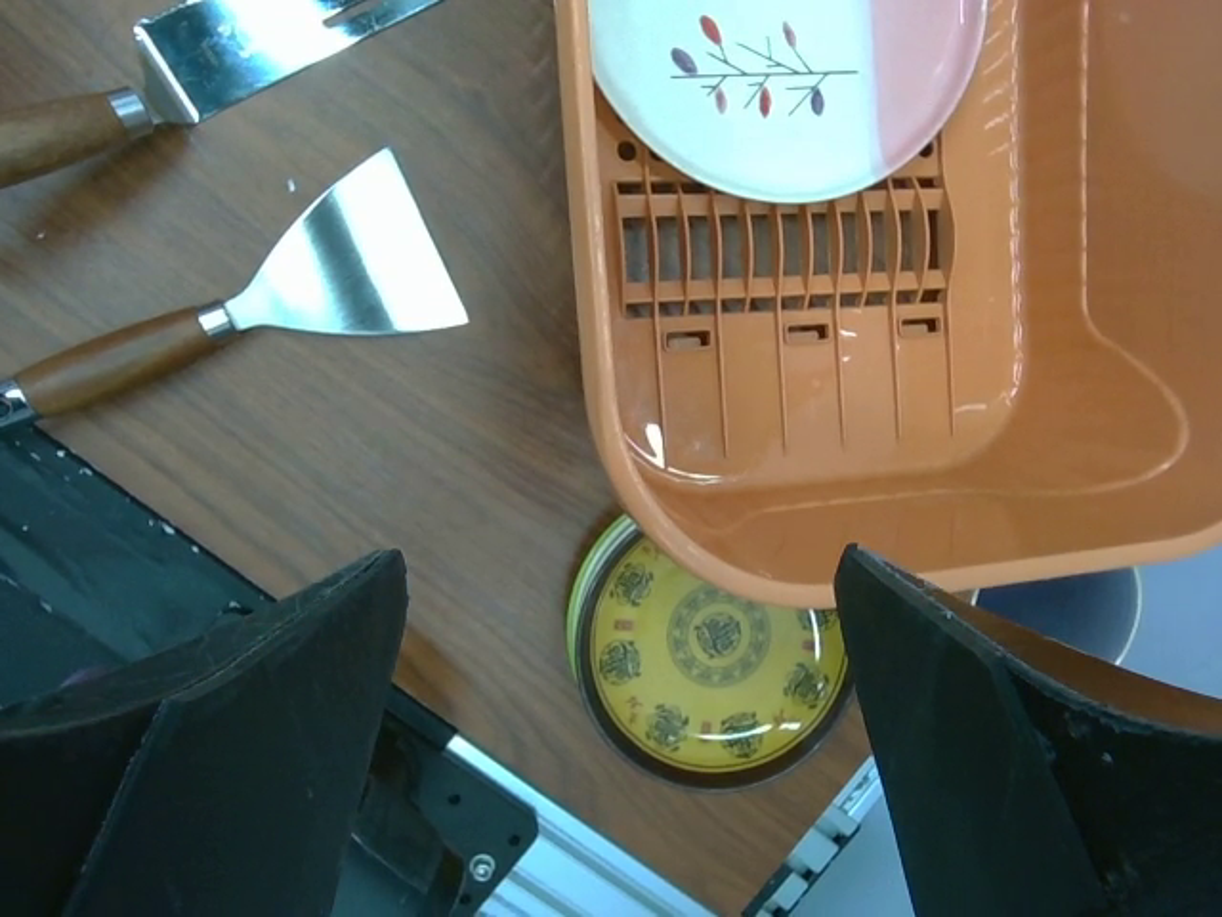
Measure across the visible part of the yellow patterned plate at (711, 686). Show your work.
Actual size ≈ 15.2 cm
Edge pixels: (570, 614), (828, 731)
Size in pixels = √((828 - 570)² + (731 - 614)²) = 283 px
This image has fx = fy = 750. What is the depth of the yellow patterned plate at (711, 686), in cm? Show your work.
Depth = focal length × actual size / size in pixels = 750 × 15.2 / 283 = 40.3 cm
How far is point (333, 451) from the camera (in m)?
0.368
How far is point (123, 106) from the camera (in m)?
0.310
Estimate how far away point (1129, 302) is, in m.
0.350
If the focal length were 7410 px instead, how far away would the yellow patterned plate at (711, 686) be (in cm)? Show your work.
Depth = focal length × actual size / size in pixels = 7410 × 15.2 / 283 = 398.0 cm
